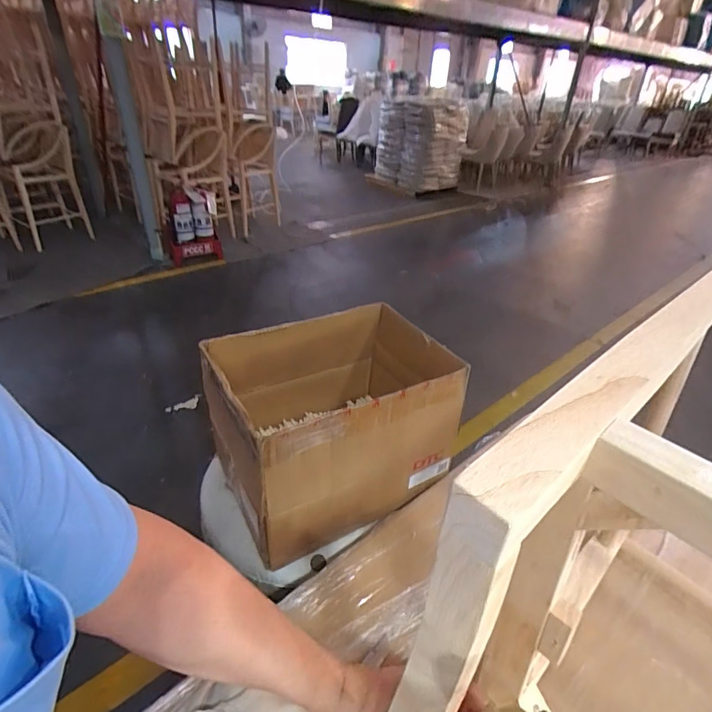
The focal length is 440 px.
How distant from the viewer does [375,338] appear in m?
0.987

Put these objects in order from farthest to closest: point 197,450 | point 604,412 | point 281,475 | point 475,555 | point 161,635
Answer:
point 197,450, point 281,475, point 161,635, point 604,412, point 475,555

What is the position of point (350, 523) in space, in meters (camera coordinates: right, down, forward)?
(-0.009, 0.310, 0.804)

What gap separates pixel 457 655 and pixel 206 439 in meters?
1.966

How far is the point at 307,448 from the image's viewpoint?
63.8 cm

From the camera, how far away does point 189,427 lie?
6.926ft

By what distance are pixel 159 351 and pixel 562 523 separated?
250.6 centimetres

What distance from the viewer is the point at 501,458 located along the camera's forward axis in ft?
0.853

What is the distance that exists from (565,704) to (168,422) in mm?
1947

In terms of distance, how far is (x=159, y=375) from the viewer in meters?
2.306

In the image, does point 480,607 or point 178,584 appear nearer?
point 480,607

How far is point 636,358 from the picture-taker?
355 millimetres

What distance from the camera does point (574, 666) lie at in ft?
1.923

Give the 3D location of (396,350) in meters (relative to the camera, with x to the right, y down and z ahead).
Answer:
(0.088, -0.011, 0.945)

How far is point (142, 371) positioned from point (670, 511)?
2.415 m

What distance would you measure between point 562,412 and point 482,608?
5.34 inches

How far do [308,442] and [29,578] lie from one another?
0.404 m

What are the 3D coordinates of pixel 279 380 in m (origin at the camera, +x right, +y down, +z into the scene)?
(-0.159, 0.051, 0.904)

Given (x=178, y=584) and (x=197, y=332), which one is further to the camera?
(x=197, y=332)

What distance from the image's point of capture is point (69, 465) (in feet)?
1.019

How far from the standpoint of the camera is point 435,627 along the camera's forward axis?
0.303m

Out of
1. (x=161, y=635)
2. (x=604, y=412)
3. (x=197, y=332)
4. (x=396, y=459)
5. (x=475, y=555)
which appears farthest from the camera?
(x=197, y=332)
